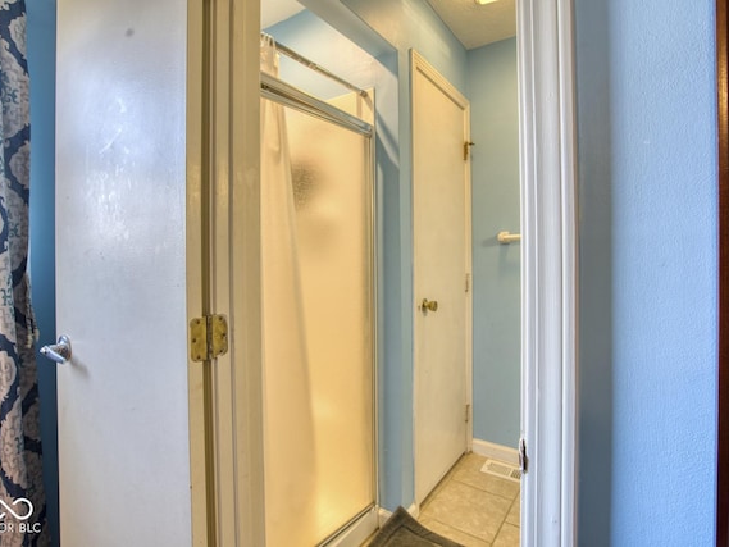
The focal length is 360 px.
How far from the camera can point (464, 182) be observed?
225 centimetres

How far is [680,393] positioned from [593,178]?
0.94 ft

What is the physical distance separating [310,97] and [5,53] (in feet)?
3.14

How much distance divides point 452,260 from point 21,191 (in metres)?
1.90

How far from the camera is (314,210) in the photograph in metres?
1.46

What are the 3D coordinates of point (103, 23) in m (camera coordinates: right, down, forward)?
(-0.67, -0.64, 0.93)

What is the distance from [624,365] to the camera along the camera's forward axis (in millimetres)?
464

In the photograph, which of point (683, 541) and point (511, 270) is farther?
point (511, 270)

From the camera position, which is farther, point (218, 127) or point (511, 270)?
point (511, 270)

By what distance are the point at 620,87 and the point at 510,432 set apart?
217cm

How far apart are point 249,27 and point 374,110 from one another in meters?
0.94

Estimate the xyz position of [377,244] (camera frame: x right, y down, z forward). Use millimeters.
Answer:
(62, -140, 1697)

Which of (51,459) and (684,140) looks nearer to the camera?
(684,140)

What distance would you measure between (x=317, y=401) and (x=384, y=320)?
48 cm

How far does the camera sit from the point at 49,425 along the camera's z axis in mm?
1334

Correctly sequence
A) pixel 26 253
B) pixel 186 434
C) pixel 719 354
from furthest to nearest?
pixel 26 253 > pixel 186 434 > pixel 719 354

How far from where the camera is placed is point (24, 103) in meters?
1.21

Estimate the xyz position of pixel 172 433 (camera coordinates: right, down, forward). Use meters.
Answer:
(-0.40, 0.33, 0.75)

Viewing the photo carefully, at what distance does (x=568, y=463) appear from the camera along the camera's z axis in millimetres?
494

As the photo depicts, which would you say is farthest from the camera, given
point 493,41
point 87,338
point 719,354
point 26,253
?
point 493,41

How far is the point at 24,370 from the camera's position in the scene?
48.9 inches

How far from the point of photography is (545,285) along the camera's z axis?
506 millimetres

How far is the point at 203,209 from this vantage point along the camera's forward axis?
0.77 m
